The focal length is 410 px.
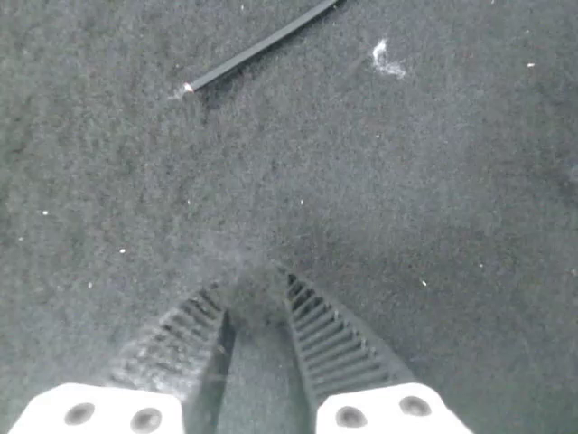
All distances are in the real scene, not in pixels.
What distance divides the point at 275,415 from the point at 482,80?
13.2 centimetres

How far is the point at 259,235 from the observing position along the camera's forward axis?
131mm

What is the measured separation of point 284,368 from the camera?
132 mm

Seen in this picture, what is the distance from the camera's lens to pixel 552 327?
5.09 inches

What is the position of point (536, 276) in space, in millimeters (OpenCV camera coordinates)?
(80, 21, 130)

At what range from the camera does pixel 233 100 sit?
0.444 feet

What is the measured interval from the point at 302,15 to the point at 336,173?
0.057 metres

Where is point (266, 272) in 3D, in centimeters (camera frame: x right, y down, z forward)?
(-0.5, 2.0, 13.1)

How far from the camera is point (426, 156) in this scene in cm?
13.2

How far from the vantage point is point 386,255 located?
0.131 m

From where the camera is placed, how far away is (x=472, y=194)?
13.1 cm

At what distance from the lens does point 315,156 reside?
0.436 feet

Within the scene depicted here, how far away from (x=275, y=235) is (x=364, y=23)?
3.15 inches

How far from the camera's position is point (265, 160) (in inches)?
5.20

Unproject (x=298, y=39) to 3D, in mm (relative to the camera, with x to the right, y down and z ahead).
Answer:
(5, -60, 143)

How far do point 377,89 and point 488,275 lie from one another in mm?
71

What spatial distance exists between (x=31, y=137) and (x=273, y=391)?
11.5cm

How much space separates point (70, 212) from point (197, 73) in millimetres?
63
